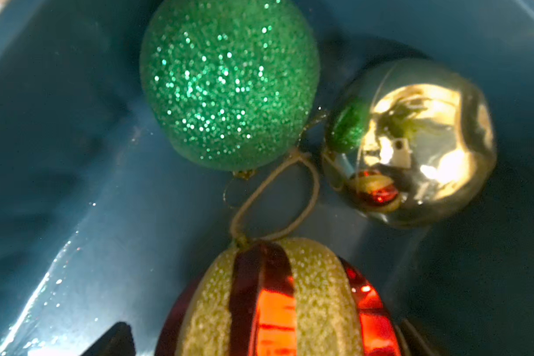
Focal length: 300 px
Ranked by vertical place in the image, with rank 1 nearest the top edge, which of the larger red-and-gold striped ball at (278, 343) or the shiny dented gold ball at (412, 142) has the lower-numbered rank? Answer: The shiny dented gold ball
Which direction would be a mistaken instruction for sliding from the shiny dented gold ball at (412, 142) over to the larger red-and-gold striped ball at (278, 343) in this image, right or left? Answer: Right
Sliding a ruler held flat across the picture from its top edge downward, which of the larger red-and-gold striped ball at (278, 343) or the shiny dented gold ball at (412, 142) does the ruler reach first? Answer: The shiny dented gold ball
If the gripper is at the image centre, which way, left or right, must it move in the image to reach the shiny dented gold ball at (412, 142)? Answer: Right
